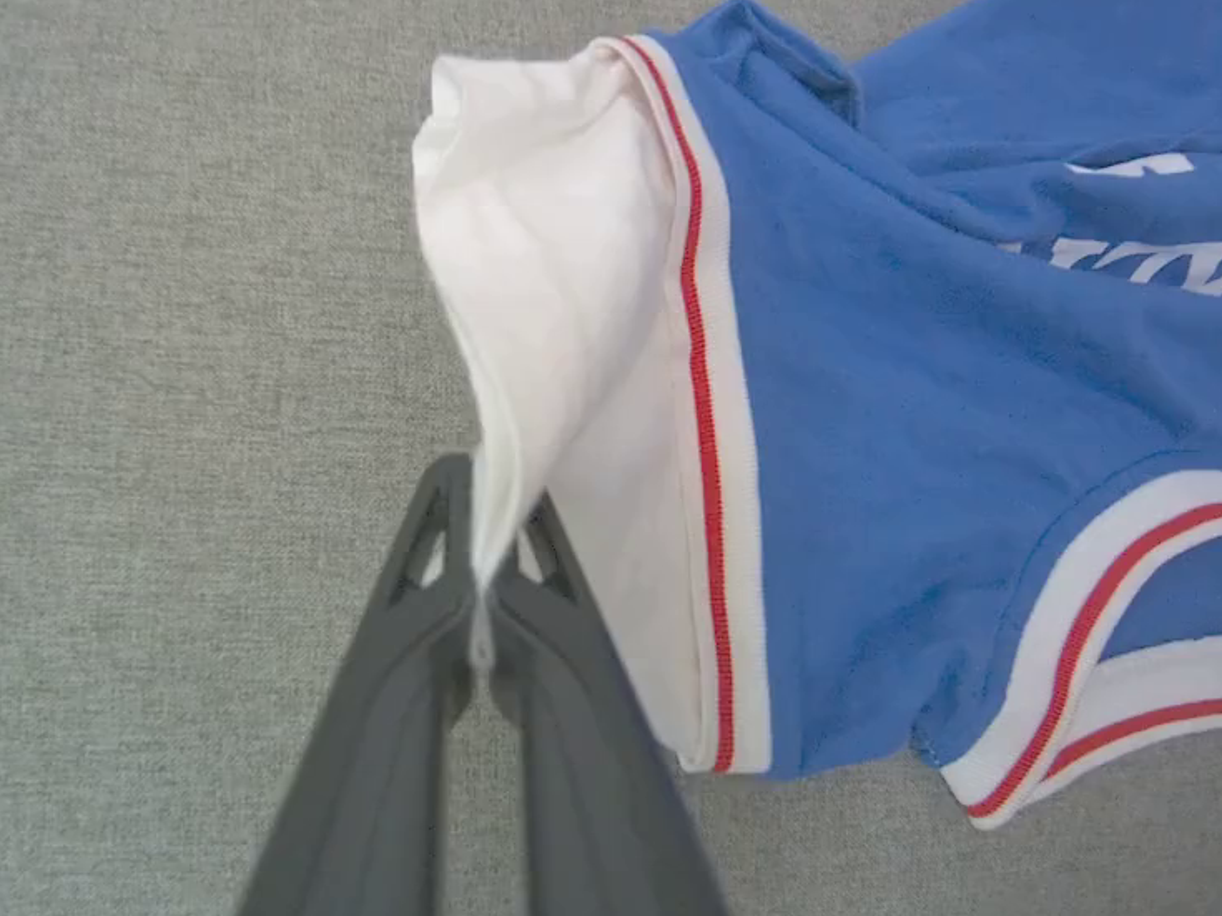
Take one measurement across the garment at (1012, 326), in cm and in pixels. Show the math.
Real size ≈ 20.4 cm
Endpoints: (960, 6), (1085, 773)
Size in pixels = √((1085 − 960)² + (773 − 6)²) = 777 px
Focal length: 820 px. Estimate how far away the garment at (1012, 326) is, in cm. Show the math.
Distance from the camera = focal length × real size / size in pixels = 820 × 20.4 / 777 = 21.5 cm
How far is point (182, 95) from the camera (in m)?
0.199
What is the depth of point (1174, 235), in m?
0.213
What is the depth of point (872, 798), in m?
0.195
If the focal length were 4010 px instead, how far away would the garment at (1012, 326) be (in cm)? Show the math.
Distance from the camera = focal length × real size / size in pixels = 4010 × 20.4 / 777 = 105.3 cm
